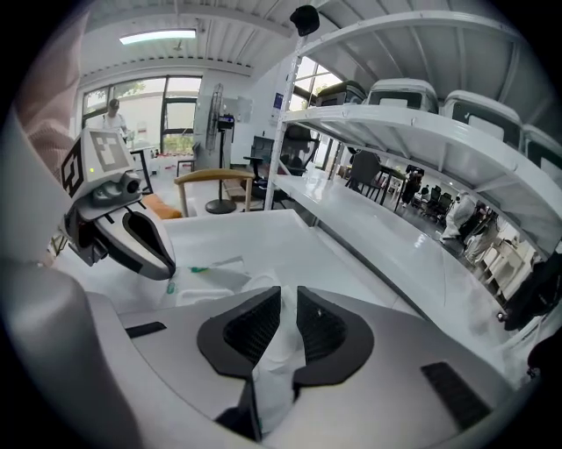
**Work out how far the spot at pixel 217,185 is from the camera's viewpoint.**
About 2.26 metres.

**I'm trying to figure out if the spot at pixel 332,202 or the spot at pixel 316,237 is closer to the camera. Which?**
The spot at pixel 316,237.

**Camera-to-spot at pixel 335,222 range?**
About 0.47 metres.

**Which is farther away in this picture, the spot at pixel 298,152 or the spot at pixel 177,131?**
The spot at pixel 177,131.

